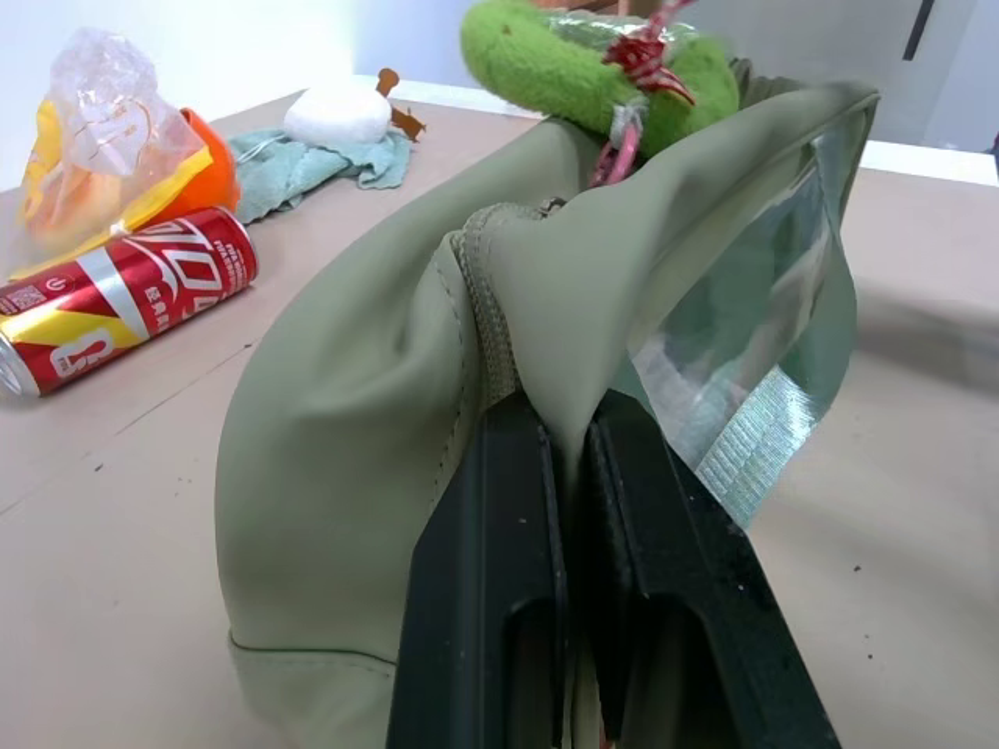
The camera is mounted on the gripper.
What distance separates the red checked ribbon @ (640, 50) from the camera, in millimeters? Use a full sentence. The camera sees the red checked ribbon @ (640, 50) at a depth of 152 mm.
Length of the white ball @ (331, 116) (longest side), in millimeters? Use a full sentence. The longest side of the white ball @ (331, 116) is approximately 94 mm.
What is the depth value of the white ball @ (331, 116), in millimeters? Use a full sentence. From the viewpoint of this photo, the white ball @ (331, 116) is 531 mm away.
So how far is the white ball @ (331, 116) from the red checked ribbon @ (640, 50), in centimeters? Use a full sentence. A string stretched from the white ball @ (331, 116) to the red checked ribbon @ (640, 50) would measure 44.5 cm.
